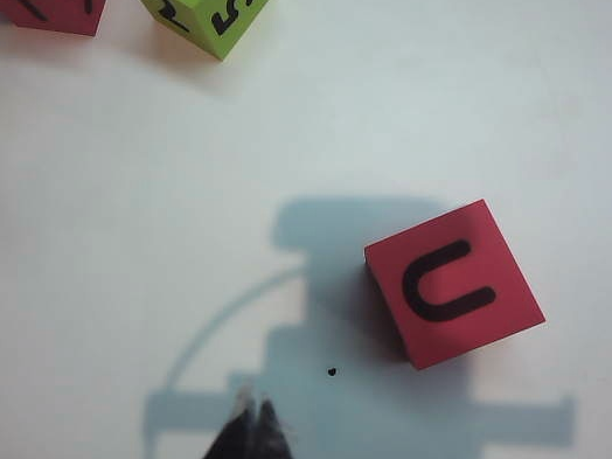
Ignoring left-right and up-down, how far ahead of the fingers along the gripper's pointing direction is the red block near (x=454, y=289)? 0.092 meters.
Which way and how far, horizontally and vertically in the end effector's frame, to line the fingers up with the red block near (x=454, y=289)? Right by 0.063 meters; down by 0.048 meters.
